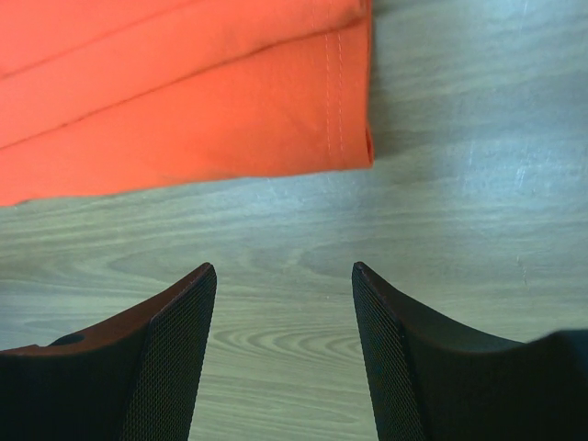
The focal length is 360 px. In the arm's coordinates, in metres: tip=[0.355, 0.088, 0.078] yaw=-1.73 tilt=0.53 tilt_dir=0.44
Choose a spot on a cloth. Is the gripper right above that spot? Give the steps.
Cloth: pixel (127, 96)
Spot straight below the gripper: (320, 211)
Error right in the picture ~ -0.110 m
Error up in the picture ~ 0.060 m
Picture right, in the arm's axes = (cos(yaw), sin(yaw)) = (cos(-1.73), sin(-1.73)) = (-0.159, -0.987)
Picture up, in the arm's axes = (-sin(yaw), cos(yaw)) = (0.987, -0.159)
Move = error right * picture right + error up * picture up = -0.110 * (-0.159, -0.987) + 0.060 * (0.987, -0.159) = (0.077, 0.099) m
Goal = tip + move = (0.355, 0.088) + (0.077, 0.099) = (0.432, 0.187) m
Length of the move = sqrt(0.077**2 + 0.099**2) = 0.125 m
Lined up (within 0.02 m)? 0.125 >= 0.02, so no
